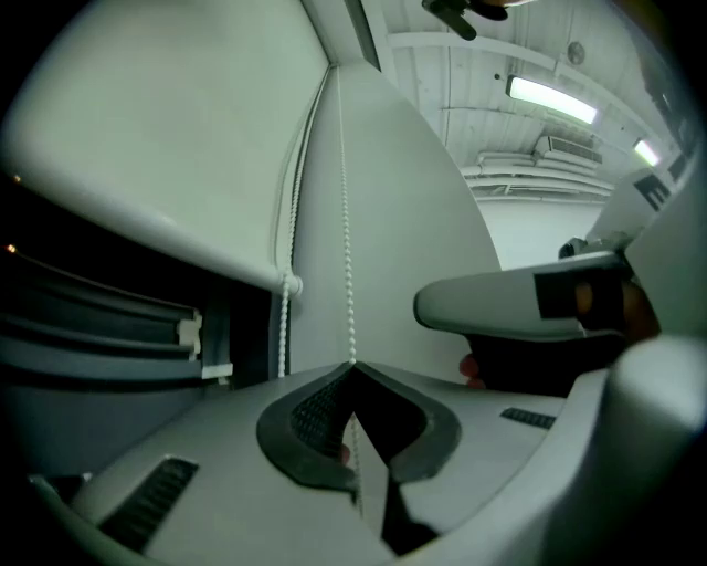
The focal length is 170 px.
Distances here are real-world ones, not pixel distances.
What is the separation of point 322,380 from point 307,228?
20.3 cm

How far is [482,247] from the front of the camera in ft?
0.501

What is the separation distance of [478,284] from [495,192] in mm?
2515

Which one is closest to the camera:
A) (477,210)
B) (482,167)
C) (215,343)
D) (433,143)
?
(215,343)

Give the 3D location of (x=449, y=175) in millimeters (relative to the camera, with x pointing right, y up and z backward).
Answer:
(127, 143, -183)

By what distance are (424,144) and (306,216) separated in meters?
0.220

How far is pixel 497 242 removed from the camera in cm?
154.7

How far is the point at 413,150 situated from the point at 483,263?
20.0cm

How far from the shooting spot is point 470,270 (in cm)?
15.4

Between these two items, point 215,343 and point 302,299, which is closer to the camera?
point 215,343

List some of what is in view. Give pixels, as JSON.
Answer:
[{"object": "bead chain", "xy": [346, 221]}]

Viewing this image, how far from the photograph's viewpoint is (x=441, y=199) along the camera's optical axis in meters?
0.181

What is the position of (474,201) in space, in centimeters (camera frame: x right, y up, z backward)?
(14.6, 9.7, -16.5)

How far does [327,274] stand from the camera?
0.677 ft

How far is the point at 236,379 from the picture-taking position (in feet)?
0.491

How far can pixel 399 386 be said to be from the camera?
7.5 centimetres

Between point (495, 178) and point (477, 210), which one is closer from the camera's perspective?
point (477, 210)

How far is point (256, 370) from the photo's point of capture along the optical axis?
150 mm
